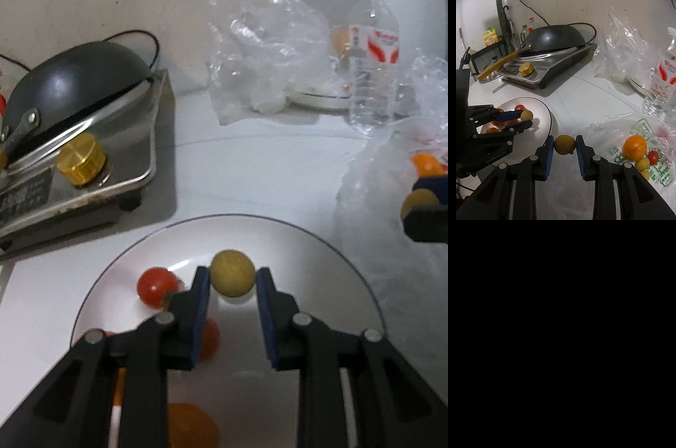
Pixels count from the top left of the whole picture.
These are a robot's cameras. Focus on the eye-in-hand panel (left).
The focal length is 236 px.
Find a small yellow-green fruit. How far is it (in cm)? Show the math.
Pixel: (232, 278)
Opposite edges: (232, 249), (234, 298)
Size in pixels = sqrt((234 - 232)^2 + (298 - 249)^2) = 49 px
Actual size: about 2.5 cm
Depth = focal length * actual size / size in pixels = 236 * 2.5 / 49 = 12.0 cm
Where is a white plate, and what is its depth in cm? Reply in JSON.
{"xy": [340, 260], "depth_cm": 12.2}
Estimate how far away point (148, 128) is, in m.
0.180
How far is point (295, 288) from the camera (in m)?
0.138
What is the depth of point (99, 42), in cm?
26.3
